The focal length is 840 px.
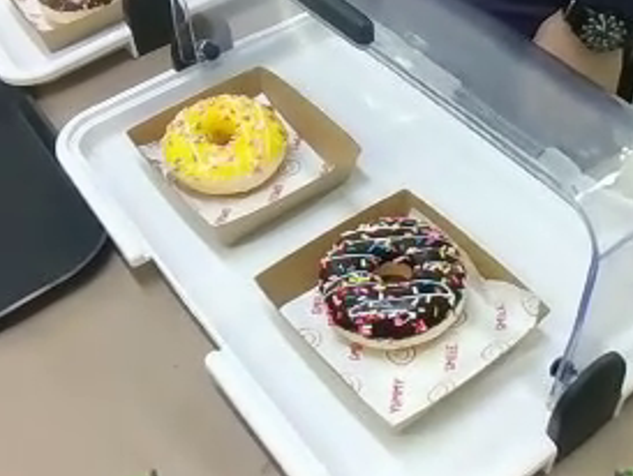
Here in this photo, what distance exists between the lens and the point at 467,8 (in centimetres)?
45.9

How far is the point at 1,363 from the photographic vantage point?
1.791ft

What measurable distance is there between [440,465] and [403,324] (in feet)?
0.292

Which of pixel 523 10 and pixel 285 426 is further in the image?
pixel 523 10

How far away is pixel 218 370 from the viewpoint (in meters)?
0.497

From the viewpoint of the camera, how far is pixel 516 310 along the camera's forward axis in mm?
513

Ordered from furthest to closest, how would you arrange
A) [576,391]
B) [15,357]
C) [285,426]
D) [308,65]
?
[308,65]
[15,357]
[285,426]
[576,391]

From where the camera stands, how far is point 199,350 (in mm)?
542

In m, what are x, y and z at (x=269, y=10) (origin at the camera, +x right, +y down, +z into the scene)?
(-0.044, -0.206, 0.734)

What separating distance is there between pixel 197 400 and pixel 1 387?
14.1 centimetres

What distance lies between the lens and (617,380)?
0.441 metres

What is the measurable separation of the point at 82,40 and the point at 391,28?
0.455m

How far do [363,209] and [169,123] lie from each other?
17.9 centimetres

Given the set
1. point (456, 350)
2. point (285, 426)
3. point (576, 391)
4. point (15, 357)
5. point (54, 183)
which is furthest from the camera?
point (54, 183)

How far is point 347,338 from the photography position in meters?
0.522

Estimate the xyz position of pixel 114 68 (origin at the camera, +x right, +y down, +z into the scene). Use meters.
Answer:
(-0.193, -0.161, 0.765)

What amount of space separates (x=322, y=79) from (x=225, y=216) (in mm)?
178

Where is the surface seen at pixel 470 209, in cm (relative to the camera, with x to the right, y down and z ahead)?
(11.2, -2.1, 60.0)

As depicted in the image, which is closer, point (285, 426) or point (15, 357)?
point (285, 426)

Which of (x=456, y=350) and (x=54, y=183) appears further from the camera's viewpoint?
(x=54, y=183)

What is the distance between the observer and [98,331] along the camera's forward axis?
55.9cm

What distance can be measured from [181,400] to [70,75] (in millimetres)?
386

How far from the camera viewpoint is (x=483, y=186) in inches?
24.13
